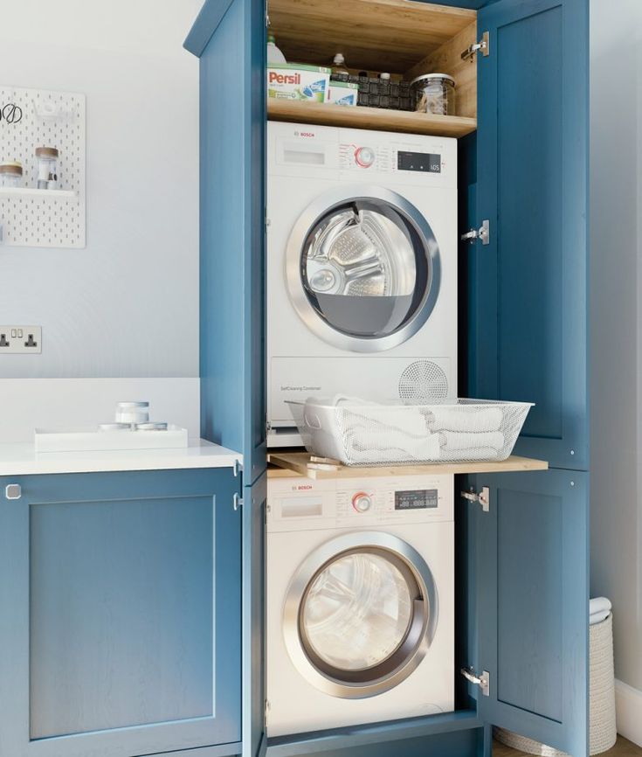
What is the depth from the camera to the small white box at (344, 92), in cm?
217.2
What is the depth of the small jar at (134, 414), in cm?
198.9
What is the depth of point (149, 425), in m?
1.97
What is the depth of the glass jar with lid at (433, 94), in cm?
226.4
